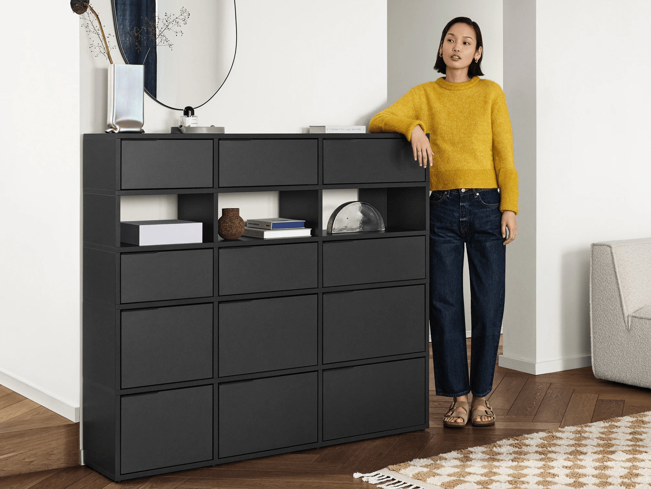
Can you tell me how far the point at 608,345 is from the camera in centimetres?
416

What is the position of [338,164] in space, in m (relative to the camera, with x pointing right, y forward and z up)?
(0.05, 3.12, 0.31)

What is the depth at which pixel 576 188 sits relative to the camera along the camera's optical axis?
14.5ft

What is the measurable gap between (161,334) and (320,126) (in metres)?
1.06

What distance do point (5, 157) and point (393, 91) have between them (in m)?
2.79

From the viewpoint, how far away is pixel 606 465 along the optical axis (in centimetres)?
289

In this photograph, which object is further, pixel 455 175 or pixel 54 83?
pixel 455 175

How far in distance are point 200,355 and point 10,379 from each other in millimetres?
745

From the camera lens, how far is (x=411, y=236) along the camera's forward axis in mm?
3295

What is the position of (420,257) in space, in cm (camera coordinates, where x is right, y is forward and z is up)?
(39, 332, -5)

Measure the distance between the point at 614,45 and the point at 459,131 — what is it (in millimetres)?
1662

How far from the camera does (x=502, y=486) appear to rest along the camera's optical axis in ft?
8.83

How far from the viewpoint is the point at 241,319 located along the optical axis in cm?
293

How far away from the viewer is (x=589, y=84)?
4.42m

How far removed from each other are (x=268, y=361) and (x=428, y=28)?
291 centimetres

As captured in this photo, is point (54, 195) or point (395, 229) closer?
point (54, 195)

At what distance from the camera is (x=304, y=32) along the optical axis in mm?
3338

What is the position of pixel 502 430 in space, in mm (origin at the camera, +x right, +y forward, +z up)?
(745, 3383, -782)

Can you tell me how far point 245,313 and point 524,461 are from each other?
115 cm

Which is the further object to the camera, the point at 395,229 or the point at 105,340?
the point at 395,229

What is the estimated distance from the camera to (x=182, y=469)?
288cm
